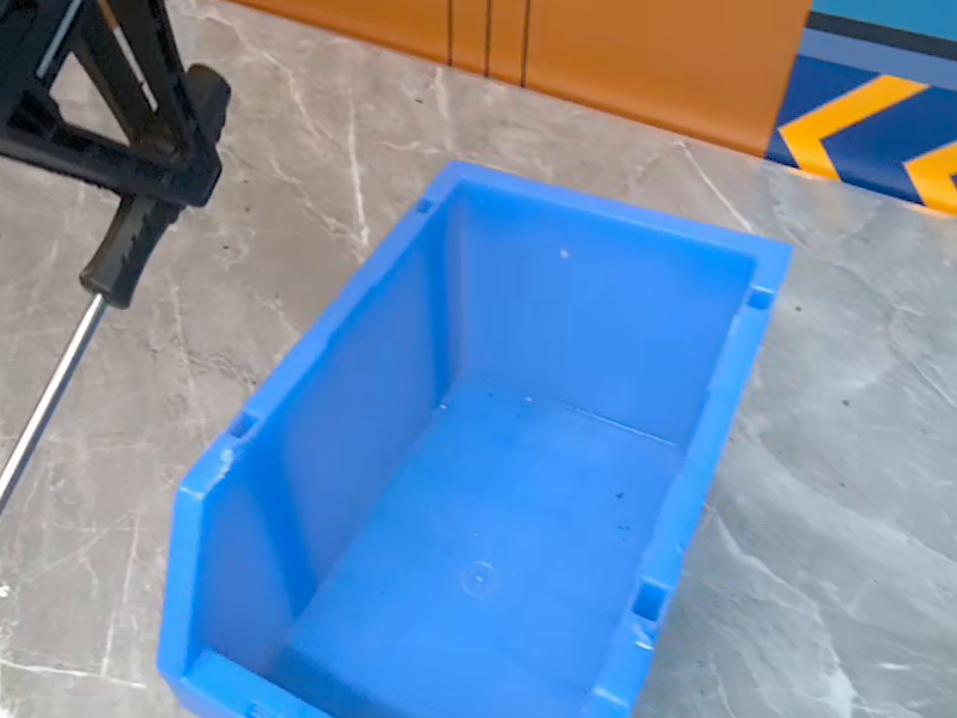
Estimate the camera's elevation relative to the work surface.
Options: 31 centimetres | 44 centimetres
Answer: 31 centimetres
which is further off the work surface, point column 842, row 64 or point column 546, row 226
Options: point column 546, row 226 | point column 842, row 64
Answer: point column 546, row 226
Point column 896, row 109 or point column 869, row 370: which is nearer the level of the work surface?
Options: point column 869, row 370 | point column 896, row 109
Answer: point column 869, row 370
